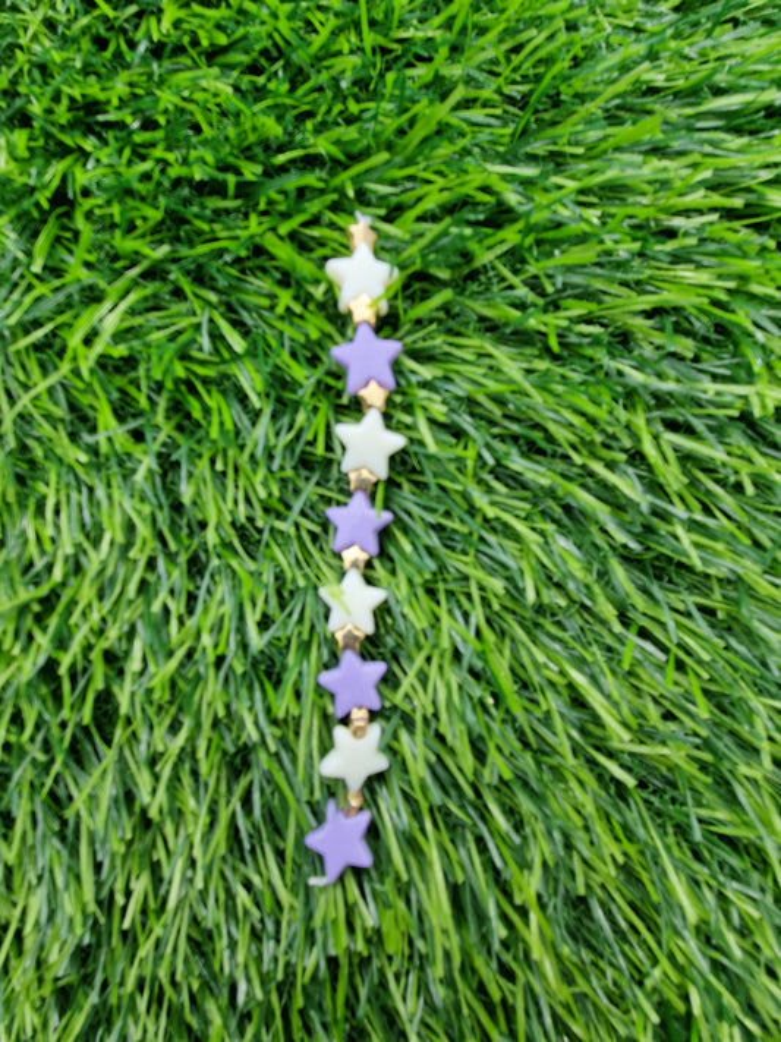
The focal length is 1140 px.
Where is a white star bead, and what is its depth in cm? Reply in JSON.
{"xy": [361, 277], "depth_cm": 17.8}
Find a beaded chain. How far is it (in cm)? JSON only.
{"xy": [356, 553], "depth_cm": 17.7}
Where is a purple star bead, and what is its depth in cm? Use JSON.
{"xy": [342, 841], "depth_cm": 17.4}
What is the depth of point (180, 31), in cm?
18.3
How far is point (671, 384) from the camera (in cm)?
18.3
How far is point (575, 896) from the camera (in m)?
0.181
